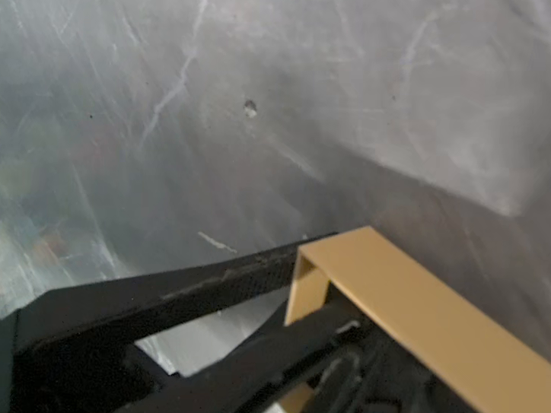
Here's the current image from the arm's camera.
[request] Work out how far the spot at x=143, y=212 is from the camera's viewpoint. Use mm.
[reply] ~213 mm
[request] Work out how far the box at x=463, y=354 is from the camera's viewpoint. Use mm.
[reply] ~112 mm
[request] Work out how far the spot at x=441, y=33 is from the camera's viewpoint. Use mm.
[reply] ~112 mm
[request] Work out how far the spot at x=237, y=168 is from the camera's viewpoint. Use mm.
[reply] ~170 mm
[request] Work out how far the spot at x=144, y=54 is from the camera's viewpoint. Use mm.
[reply] ~183 mm
[request] Work out how far the spot at x=52, y=350 is from the camera's viewpoint. Use mm.
[reply] ~135 mm
